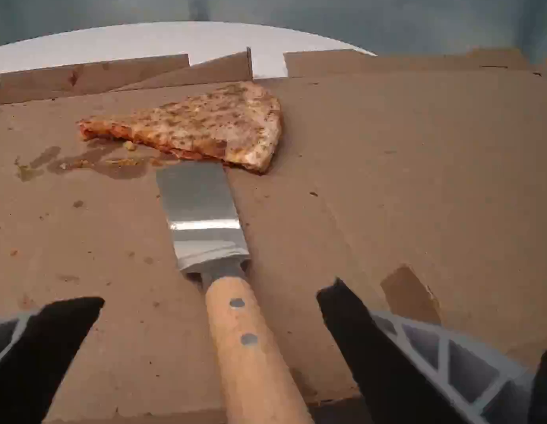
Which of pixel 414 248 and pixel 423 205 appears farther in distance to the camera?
pixel 423 205

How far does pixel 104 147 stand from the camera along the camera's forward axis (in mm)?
340

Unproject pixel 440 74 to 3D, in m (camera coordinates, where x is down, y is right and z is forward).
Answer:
(-0.181, 0.226, 0.518)

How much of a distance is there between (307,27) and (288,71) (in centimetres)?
43.4

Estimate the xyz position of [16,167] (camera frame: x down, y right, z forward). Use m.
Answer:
(-0.041, -0.231, 0.311)

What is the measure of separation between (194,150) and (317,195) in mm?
112

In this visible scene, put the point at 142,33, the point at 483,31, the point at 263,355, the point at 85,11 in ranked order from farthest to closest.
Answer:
the point at 85,11, the point at 483,31, the point at 142,33, the point at 263,355

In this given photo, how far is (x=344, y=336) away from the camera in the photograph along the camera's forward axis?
10.3 centimetres

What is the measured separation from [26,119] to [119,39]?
386mm

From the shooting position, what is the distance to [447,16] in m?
0.799

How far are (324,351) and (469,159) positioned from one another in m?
0.239

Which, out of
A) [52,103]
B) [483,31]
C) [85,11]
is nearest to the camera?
[52,103]

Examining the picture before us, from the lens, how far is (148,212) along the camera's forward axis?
0.882 feet

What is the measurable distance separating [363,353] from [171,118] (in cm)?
32.1

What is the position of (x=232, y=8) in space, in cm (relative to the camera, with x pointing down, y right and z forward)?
(-47.3, -8.4, 85.6)

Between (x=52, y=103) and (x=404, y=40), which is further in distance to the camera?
(x=404, y=40)

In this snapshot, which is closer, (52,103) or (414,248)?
(414,248)

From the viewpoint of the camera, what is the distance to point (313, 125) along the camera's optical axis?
384mm

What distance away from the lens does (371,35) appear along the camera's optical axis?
850mm

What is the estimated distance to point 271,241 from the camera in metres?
0.251

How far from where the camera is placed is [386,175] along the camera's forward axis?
1.044ft

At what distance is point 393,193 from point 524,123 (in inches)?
8.89

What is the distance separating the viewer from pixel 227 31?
2.433ft
